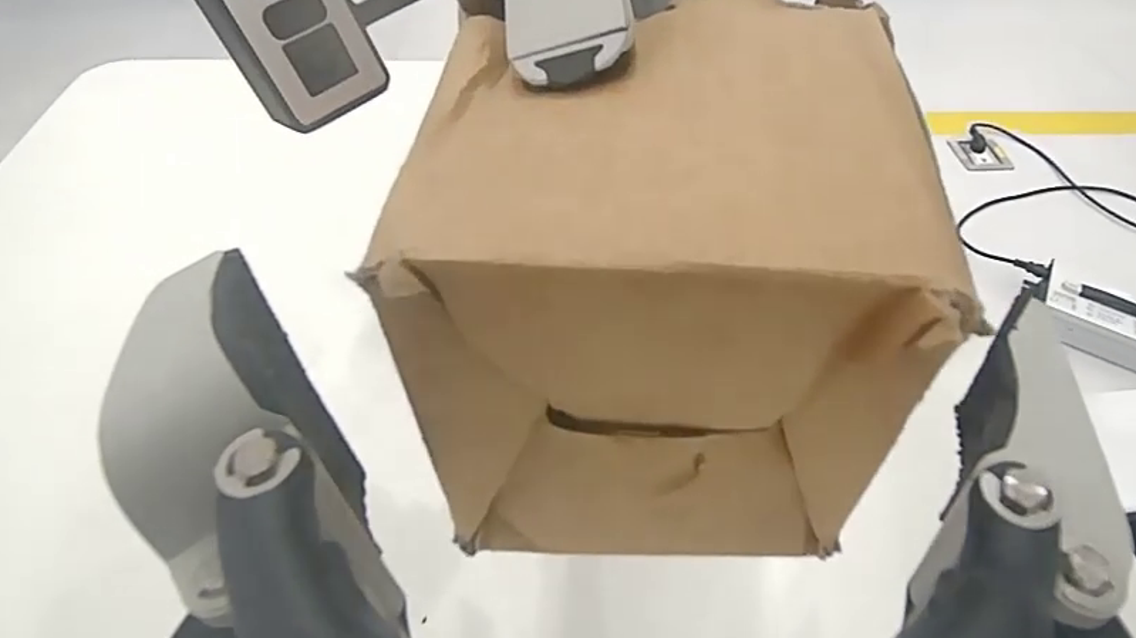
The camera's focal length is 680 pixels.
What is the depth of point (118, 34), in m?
1.790
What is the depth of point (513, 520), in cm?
13.2
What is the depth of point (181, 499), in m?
0.080
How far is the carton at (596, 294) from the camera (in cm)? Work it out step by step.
True size ≈ 8.0 cm
Edge pixels: (380, 321), (961, 249)
Size in the image = sqrt((961 - 380)^2 + (321 - 249)^2) = 585 px
Depth = focal length * true size / size in the image = 680 * 8.0 / 585 = 9.3 cm
